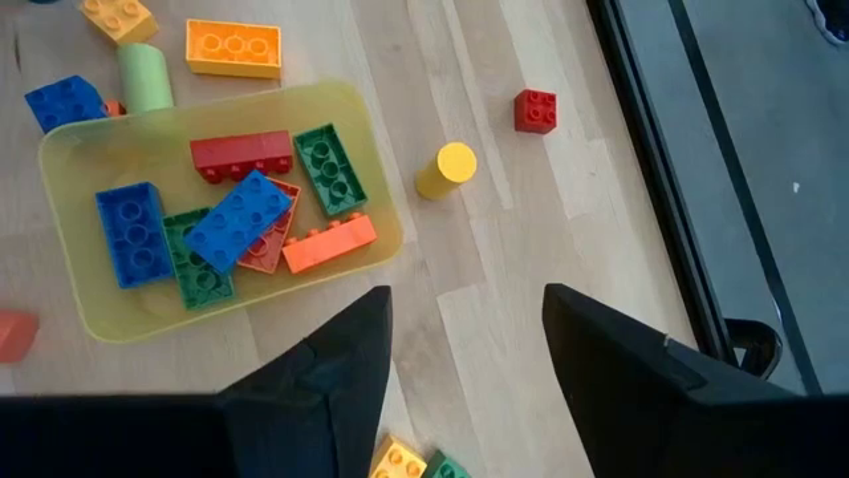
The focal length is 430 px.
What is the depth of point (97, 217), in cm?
28.7
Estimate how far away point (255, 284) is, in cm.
31.3
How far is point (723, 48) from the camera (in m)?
1.713
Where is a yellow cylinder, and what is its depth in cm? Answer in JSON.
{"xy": [445, 169], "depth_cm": 30.2}
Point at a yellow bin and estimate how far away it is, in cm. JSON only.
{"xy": [66, 167], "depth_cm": 26.4}
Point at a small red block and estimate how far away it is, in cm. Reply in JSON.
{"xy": [536, 109], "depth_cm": 37.5}
